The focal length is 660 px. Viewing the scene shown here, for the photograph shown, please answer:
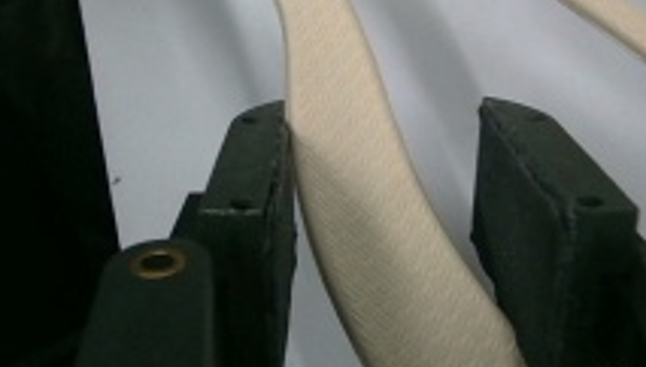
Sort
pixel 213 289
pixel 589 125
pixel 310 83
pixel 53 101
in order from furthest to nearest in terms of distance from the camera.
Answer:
pixel 53 101, pixel 589 125, pixel 310 83, pixel 213 289

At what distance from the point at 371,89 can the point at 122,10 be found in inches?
3.54

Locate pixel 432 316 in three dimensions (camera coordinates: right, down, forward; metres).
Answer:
(0.012, 0.015, 0.075)

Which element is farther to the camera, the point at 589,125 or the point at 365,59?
the point at 589,125

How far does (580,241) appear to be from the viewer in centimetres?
6.6

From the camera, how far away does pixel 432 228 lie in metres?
0.080

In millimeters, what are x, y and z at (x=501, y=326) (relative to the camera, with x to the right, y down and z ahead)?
(20, 16, 75)

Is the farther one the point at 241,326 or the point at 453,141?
the point at 453,141

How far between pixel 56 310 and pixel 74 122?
0.241 ft

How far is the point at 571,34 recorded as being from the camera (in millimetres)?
136

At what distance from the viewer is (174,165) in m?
0.135

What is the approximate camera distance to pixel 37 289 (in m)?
0.210

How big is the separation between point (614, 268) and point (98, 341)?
4.9 centimetres

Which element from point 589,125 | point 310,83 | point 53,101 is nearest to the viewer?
point 310,83

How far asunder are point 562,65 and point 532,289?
7.4 centimetres

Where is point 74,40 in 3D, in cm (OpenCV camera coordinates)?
(-10.2, -5.9, 26.8)

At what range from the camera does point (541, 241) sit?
7.2 cm

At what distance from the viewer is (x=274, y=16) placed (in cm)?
14.6

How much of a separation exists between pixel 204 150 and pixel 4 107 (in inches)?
6.18

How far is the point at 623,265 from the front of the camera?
0.067 meters

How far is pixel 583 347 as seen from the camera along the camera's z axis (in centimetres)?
6.9
